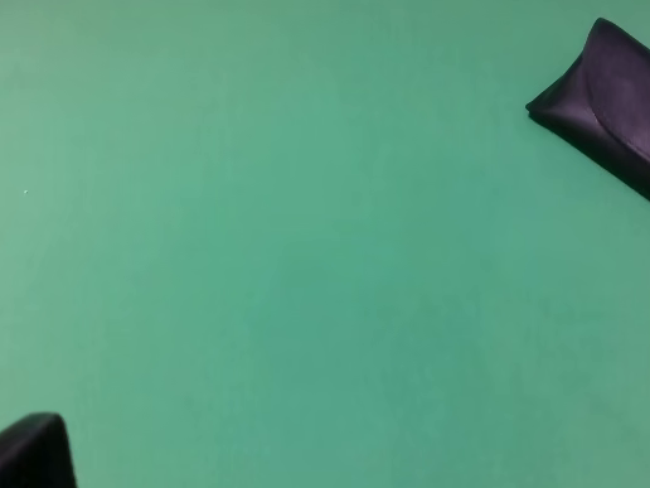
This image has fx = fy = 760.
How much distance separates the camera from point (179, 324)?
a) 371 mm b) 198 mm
a)
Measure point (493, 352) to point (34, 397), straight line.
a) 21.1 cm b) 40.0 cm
a)
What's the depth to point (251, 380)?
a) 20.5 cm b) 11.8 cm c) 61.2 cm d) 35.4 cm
d)
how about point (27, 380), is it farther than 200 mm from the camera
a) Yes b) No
a)
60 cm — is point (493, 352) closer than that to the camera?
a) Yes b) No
a)
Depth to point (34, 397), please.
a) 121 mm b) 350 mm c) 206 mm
b)
